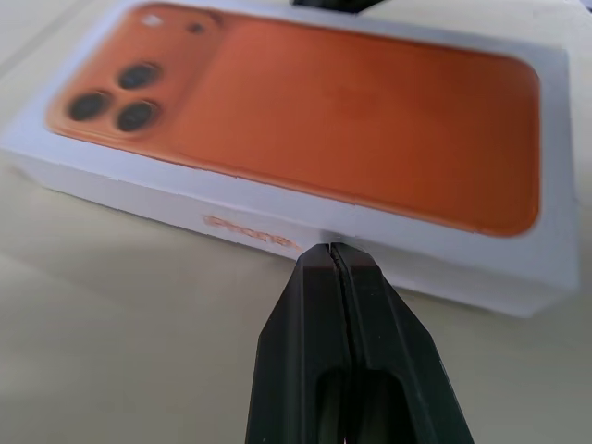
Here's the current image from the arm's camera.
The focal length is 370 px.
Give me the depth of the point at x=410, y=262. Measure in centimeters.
9.2 cm
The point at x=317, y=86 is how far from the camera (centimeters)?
11.0 cm
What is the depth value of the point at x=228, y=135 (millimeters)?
102 mm
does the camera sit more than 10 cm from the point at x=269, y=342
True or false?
false
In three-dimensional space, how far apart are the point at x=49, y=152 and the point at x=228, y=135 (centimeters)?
5.3 cm
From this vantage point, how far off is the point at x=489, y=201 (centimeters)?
9.2 cm
